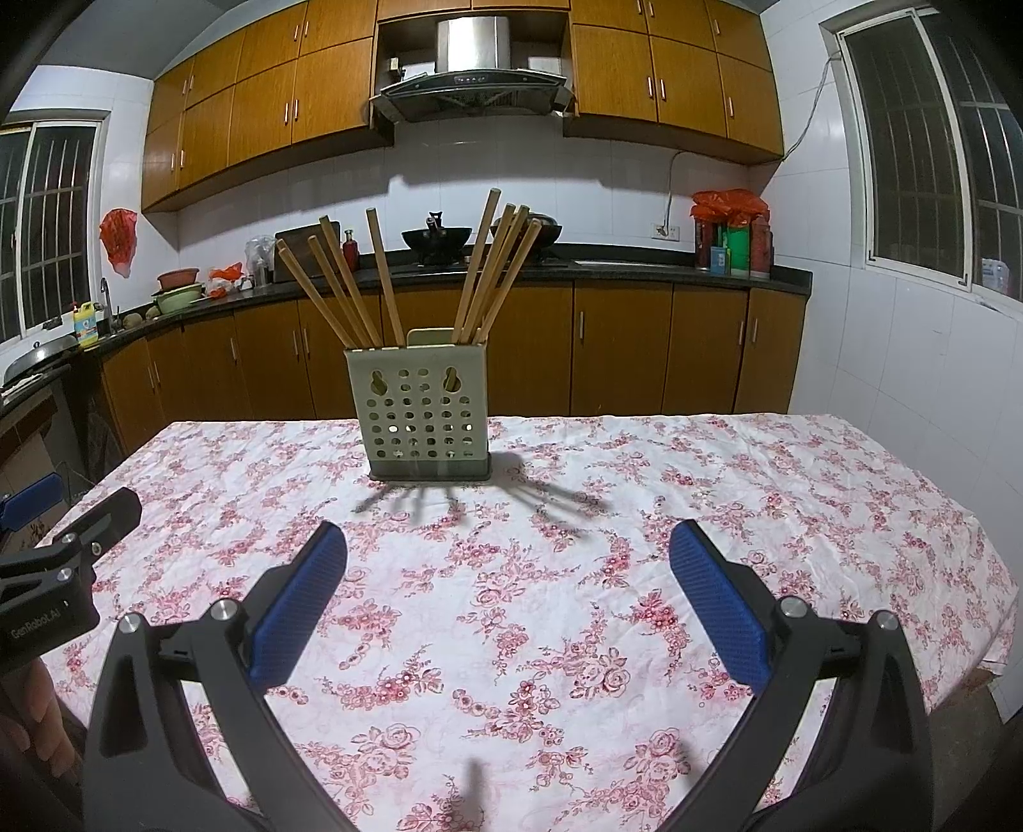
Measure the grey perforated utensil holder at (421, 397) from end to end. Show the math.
Actual size ≈ 15.6 cm
Edges: (414, 330), (420, 480)
Apparent size = √((420 - 414)² + (480 - 330)²) = 150 px
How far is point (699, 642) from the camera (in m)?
0.21
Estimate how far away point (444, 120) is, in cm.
160.9
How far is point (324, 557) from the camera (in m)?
0.10
